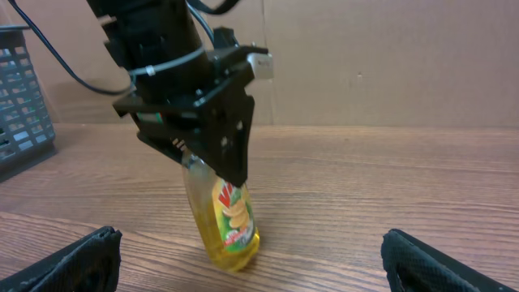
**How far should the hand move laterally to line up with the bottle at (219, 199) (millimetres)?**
My estimate is 33 mm left.

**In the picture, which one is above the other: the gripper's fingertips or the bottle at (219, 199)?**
In the picture, the bottle at (219, 199) is above the gripper's fingertips.

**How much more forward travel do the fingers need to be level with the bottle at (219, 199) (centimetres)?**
Estimated 11.2 cm.

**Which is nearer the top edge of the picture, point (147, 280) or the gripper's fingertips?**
The gripper's fingertips are nearer the top of the picture than point (147, 280).

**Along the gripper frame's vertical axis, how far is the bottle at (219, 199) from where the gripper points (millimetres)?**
Shift 64 mm down.

